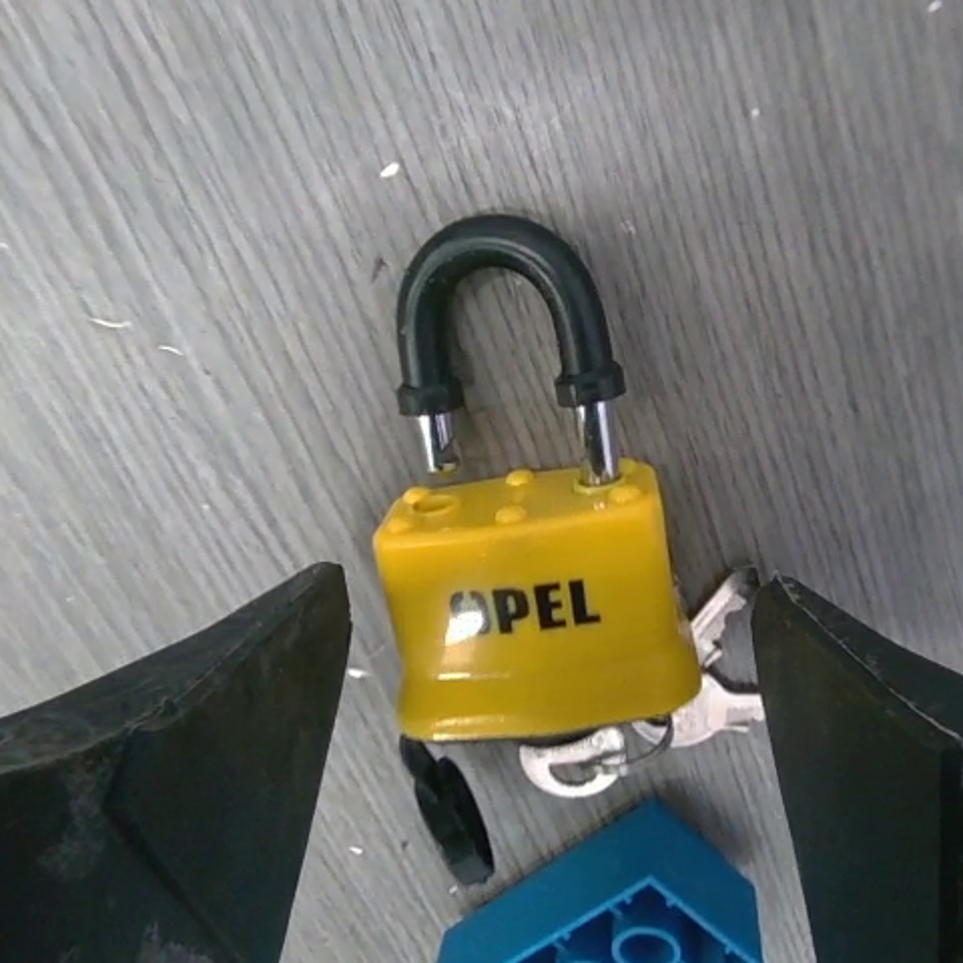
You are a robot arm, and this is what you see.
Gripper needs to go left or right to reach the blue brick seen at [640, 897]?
right
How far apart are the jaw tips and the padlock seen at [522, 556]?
24 millimetres
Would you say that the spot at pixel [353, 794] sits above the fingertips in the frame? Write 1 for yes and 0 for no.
0
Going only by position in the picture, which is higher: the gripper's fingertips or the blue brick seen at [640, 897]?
the gripper's fingertips
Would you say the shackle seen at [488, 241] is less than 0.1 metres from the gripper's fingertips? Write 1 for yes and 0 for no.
1
